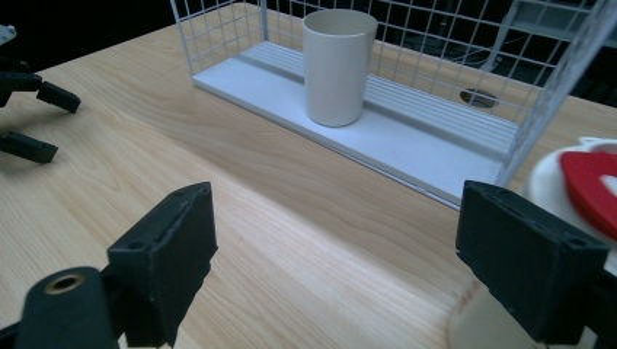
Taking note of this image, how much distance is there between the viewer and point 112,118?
0.393 meters

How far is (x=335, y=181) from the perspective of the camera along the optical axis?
12.56 inches

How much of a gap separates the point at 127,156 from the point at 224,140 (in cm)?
10.6

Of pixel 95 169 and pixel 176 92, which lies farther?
pixel 176 92

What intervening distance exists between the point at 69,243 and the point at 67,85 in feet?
0.984

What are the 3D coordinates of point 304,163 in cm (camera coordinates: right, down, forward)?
(-0.3, -1.1, 33.7)

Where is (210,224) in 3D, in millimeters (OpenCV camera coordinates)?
(-29, 15, 94)

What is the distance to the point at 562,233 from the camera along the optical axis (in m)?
0.066

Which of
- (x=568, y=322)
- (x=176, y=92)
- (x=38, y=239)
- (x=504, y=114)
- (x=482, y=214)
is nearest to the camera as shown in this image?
(x=568, y=322)

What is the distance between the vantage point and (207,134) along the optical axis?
1.215 feet

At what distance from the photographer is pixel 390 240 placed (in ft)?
0.885

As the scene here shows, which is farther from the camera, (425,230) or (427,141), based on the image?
(427,141)

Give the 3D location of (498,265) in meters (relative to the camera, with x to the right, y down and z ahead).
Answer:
(0.049, 0.023, 0.081)

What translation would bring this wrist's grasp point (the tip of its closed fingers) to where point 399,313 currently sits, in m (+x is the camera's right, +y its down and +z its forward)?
(0.057, 0.094, 0.114)

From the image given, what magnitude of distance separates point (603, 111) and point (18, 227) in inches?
26.15

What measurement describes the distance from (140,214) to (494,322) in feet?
0.924

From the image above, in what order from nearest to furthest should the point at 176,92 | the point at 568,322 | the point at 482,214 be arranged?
the point at 568,322
the point at 482,214
the point at 176,92

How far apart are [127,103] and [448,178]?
0.403 m

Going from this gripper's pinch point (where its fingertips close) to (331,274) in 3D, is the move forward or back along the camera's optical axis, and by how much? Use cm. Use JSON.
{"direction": "forward", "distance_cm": 13.6}

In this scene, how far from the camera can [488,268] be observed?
85 mm

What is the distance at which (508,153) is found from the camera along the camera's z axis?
31.0 cm

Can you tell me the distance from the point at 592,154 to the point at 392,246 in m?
0.173

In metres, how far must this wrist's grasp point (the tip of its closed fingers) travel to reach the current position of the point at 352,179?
0.212

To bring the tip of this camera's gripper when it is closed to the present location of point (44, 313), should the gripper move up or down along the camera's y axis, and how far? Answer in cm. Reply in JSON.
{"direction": "down", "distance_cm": 1.6}

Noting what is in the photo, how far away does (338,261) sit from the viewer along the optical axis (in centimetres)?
25.6

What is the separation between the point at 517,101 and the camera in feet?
1.381

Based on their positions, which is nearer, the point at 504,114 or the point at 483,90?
the point at 504,114
